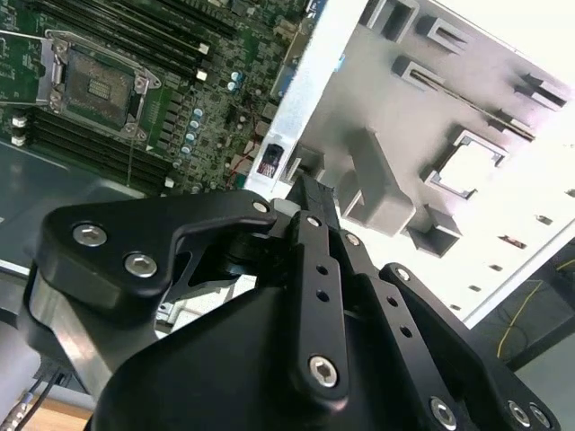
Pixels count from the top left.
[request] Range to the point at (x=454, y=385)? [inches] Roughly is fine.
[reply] ~4 inches
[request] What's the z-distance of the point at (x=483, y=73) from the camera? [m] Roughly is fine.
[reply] ~0.32 metres
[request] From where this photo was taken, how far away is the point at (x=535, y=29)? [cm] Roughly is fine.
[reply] ~31 centimetres
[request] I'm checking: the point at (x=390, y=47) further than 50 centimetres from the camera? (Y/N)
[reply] N
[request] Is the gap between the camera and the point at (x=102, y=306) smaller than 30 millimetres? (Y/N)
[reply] N
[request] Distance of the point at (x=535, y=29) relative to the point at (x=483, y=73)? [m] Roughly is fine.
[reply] ~0.05 metres
